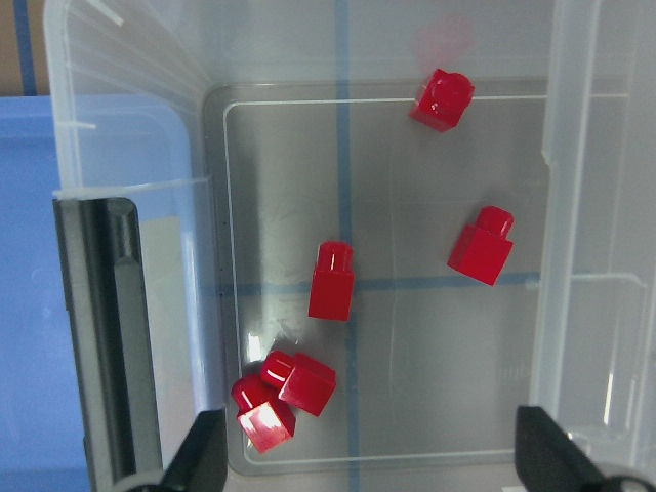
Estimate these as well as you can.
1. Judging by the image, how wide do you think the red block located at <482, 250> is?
~3.8 cm
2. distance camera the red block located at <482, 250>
~35.3 cm
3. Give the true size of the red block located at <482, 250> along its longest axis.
~5.6 cm
